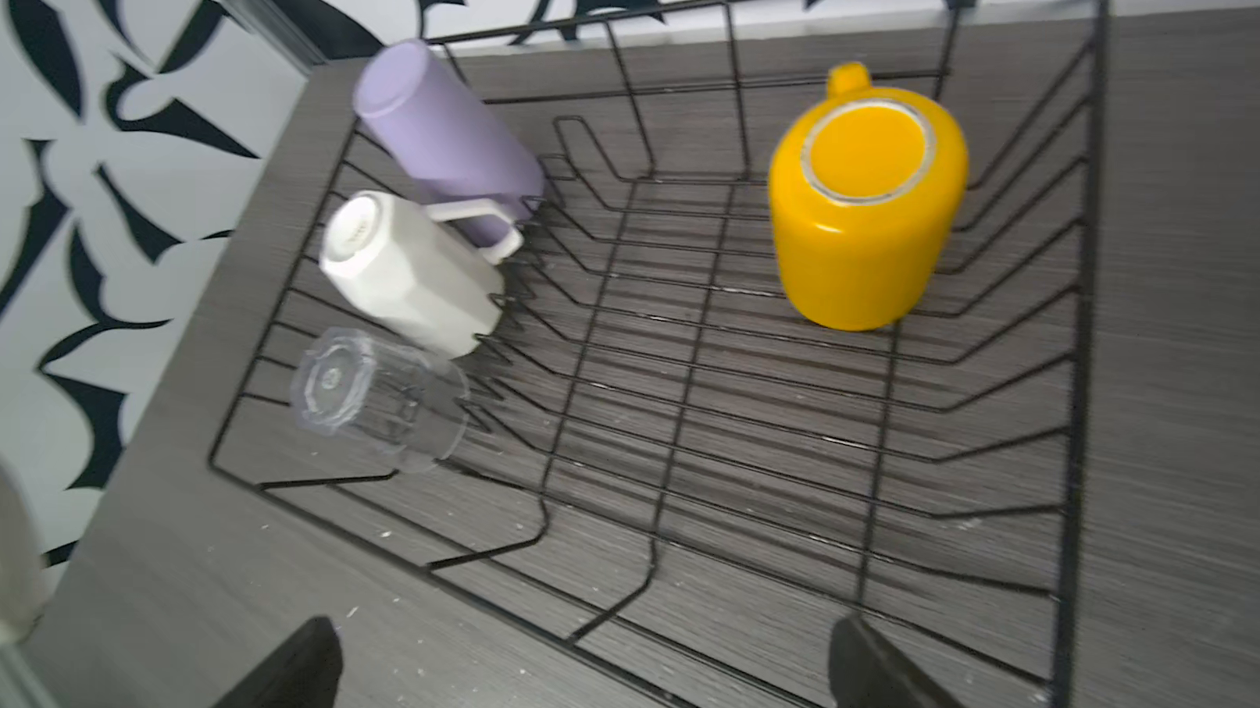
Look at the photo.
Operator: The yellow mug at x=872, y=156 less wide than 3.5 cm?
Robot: no
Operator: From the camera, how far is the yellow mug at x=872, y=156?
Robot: 23 cm
